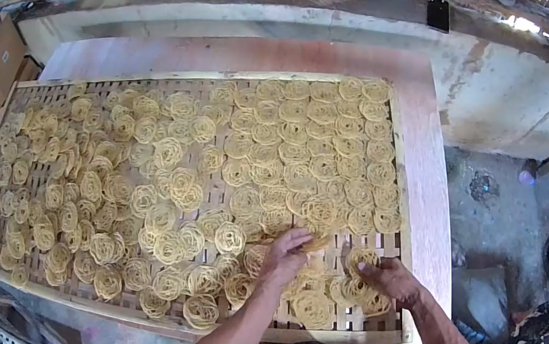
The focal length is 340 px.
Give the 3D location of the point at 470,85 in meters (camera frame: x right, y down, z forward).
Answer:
(0.680, -0.299, 0.993)

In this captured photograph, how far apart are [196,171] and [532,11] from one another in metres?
1.023

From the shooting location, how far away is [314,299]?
1.930 ft

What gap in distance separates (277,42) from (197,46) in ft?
0.707

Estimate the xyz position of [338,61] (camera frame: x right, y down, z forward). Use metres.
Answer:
(0.163, -0.284, 0.817)

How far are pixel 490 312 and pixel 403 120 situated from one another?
95.8 cm

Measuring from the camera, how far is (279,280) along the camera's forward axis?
50.8 centimetres

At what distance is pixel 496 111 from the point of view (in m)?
1.098

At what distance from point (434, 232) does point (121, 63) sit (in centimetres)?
89.0

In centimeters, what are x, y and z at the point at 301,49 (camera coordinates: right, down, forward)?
(6.6, -31.5, 82.0)

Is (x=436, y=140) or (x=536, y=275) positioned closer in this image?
(x=436, y=140)

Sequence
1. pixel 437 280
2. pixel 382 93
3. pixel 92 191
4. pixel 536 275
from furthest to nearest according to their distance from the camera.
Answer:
pixel 536 275 > pixel 382 93 > pixel 92 191 > pixel 437 280

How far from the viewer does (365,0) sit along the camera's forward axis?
0.832 m

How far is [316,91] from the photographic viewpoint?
0.766 meters

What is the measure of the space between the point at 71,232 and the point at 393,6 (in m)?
1.018

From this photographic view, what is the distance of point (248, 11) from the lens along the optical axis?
0.864 metres

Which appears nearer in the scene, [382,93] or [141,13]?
[382,93]

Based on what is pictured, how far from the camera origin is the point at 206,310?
1.942 ft

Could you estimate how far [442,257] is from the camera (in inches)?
24.48

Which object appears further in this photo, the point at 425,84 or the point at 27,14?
the point at 27,14

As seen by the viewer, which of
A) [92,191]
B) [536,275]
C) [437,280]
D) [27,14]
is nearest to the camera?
[437,280]

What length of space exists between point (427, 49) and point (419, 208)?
51.8 centimetres

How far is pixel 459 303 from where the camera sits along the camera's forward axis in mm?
1080
